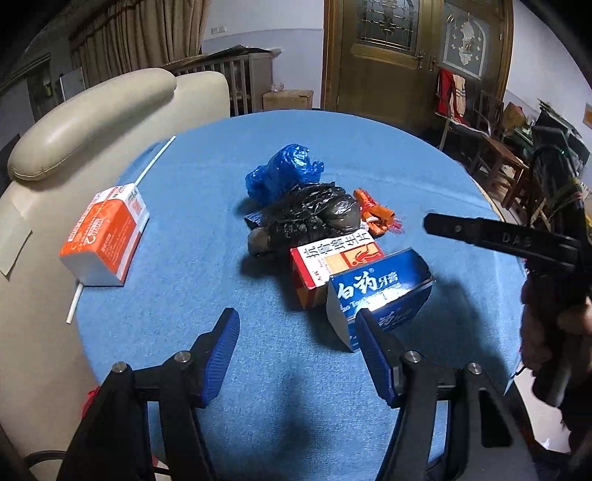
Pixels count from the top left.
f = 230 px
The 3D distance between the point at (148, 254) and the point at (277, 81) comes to 104.3 inches.
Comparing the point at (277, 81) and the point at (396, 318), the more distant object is the point at (277, 81).
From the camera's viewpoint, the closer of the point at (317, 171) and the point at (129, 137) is the point at (317, 171).
